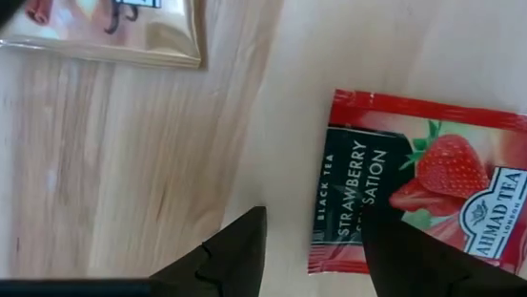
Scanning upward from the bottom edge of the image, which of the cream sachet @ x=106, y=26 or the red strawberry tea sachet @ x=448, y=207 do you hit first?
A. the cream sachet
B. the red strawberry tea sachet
B
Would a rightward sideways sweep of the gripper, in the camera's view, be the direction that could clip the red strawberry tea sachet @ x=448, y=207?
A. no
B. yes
B
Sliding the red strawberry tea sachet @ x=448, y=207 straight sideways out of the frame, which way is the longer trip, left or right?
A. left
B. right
A
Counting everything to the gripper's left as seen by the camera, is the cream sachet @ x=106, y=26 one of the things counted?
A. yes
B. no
A
